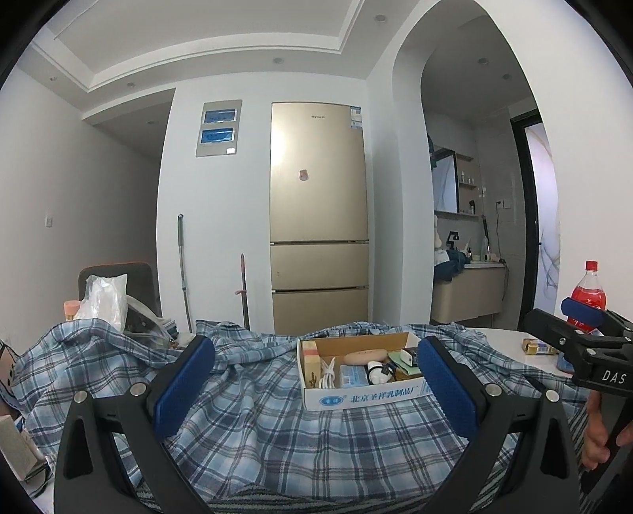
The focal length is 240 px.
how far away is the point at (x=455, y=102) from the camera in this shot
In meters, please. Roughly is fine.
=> about 1.6 m
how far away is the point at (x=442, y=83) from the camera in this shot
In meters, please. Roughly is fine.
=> about 1.4 m
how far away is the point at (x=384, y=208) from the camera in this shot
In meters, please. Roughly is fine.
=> about 1.6 m
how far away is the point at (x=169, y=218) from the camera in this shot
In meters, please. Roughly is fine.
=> about 1.6 m
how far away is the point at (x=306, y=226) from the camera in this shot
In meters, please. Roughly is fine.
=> about 1.2 m
